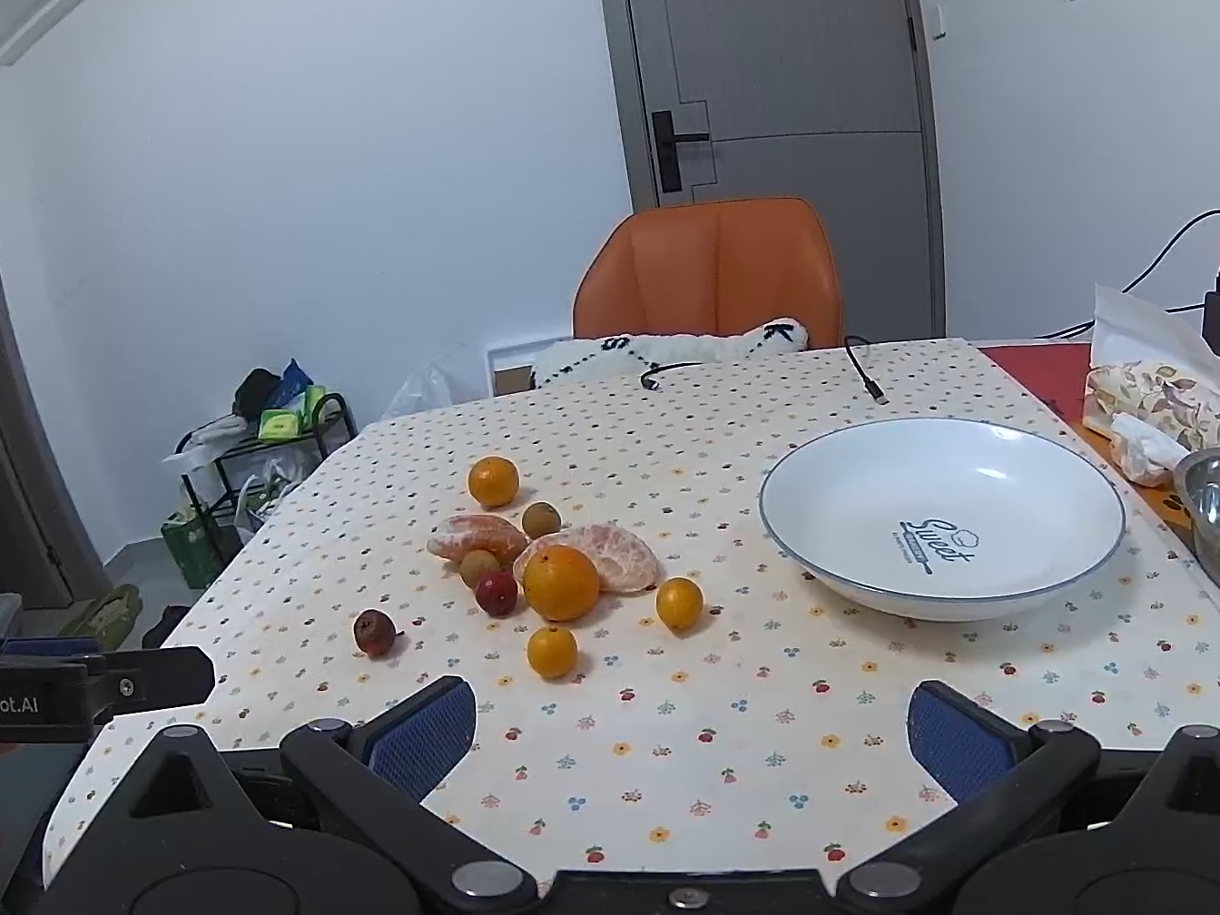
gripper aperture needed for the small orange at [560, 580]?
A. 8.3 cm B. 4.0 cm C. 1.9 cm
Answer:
B.
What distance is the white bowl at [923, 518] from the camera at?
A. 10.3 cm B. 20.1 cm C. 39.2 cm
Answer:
C.
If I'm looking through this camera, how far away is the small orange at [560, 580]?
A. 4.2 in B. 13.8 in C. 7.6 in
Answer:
B.
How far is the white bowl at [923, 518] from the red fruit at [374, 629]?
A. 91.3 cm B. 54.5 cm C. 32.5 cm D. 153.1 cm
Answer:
C.
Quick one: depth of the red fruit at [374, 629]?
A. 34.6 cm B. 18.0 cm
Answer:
A.
